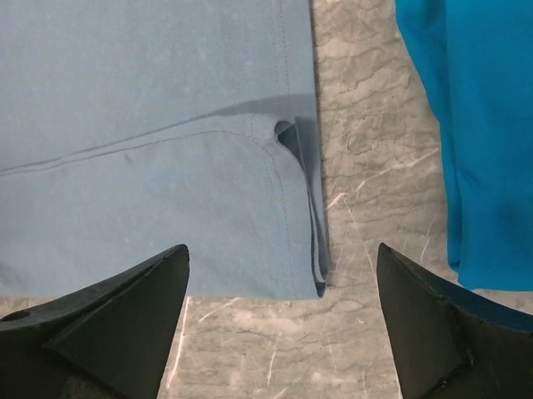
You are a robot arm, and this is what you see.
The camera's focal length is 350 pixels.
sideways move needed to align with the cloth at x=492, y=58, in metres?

Just about 0.095 m to the right.

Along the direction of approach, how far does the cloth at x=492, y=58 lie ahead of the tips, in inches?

2.9 in.

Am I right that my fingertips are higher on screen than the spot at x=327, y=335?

Yes.

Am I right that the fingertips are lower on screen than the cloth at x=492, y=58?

Yes.

